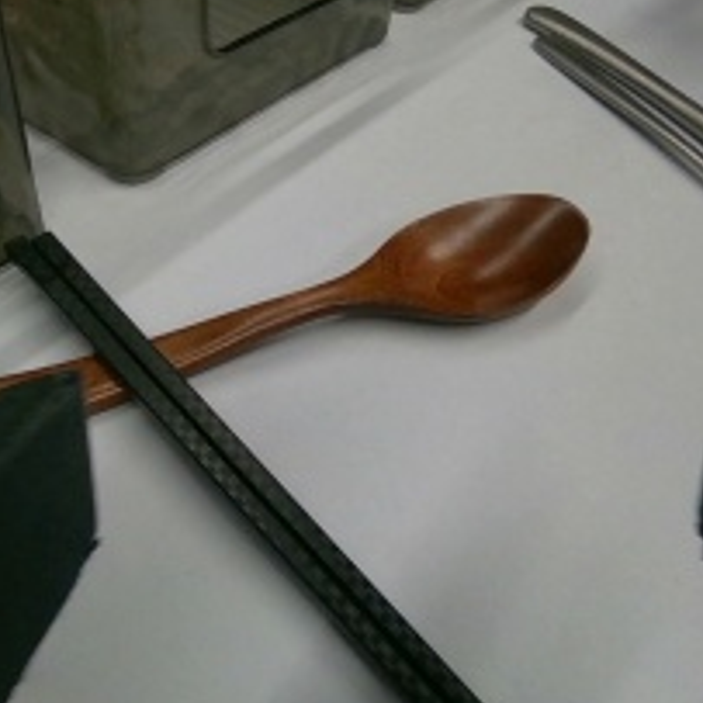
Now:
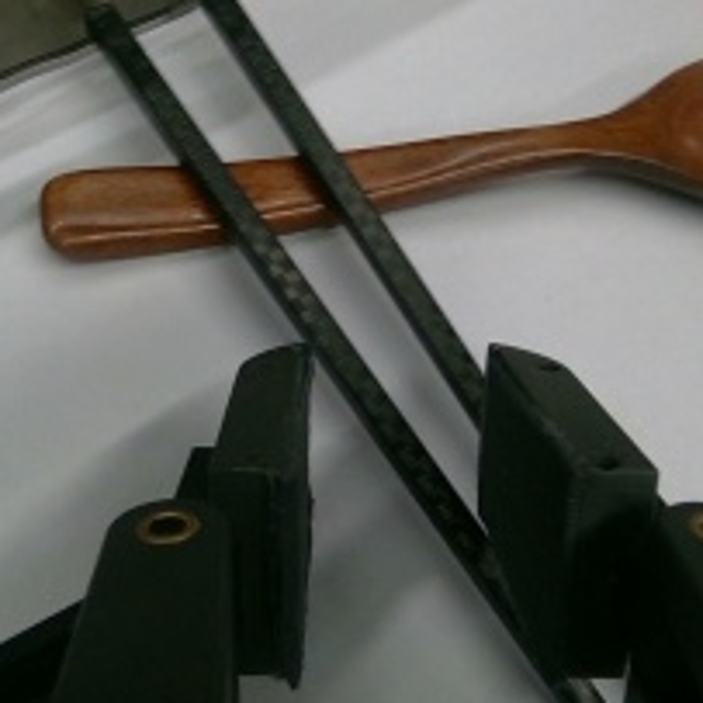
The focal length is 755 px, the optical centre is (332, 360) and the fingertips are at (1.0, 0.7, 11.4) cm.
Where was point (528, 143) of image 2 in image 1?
[291, 306]
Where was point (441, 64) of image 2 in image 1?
[227, 258]
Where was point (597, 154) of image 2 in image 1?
[344, 303]
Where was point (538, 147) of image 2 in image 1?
[298, 307]
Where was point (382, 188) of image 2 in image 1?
[185, 359]
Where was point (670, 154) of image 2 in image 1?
[399, 292]
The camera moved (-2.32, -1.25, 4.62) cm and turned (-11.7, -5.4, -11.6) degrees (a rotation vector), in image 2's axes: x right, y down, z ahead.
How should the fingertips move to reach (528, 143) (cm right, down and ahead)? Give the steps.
Match in image 1: (291, 306)
Lens distortion: small
Without the rotation = (291, 306) rotated by (11.7, 5.4, 11.6) degrees = (390, 147)
Shift in x = 390 − 528 = -138 px
Pixels from centre = 390 − 332 = 58 px
Depth = (focal length × move right − pixels from centre × move ahead) ÷ shift = (755 × (-2.32) − 58 × 4.62) ÷ (-138) = (-1751.6 − 267.96) ÷ (-138) = -2019.56 ÷ (-138) = 14.6 cm
Right of the camera = (x − centre x) × depth ÷ focal length = (528 − 332) × 14.6 ÷ 755 = 3.8 cm
Down from the camera = (y − centre y) × depth ÷ focal length = (143 − 360) × 14.6 ÷ 755 = -4.2 cm
Offset = (right, down, depth) − fingertips = (3.8, -4.2, 14.6) − (1.0, 0.7, 11.4) = (2.8, -4.9, 3.2) cm
Between the fingers? no
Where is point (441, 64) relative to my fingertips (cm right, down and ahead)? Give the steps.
Match in image 1: (227, 258)
Lens distortion: small
Without the rotation = (227, 258) rotated by (11.7, 5.4, 11.6) degrees = (335, 84)
Shift in x = 335 − 441 = -106 px
Pixels from centre = 335 − 332 = 3 px
Depth = (focal length × move right − pixels from centre × move ahead) ÷ shift = (755 × (-2.32) − 3 × 4.62) ÷ (-106) = (-1751.6 − 13.86) ÷ (-106) = -1765.46 ÷ (-106) = 16.7 cm
Right of the camera = (x − centre x) × depth ÷ focal length = (441 − 332) × 16.7 ÷ 755 = 2.4 cm
Down from the camera = (y − centre y) × depth ÷ focal length = (64 − 360) × 16.7 ÷ 755 = -6.5 cm
Offset = (right, down, depth) − fingertips = (2.4, -6.5, 16.7) − (1.0, 0.7, 11.4) = (1.4, -7.2, 5.3) cm
Between the fingers? no
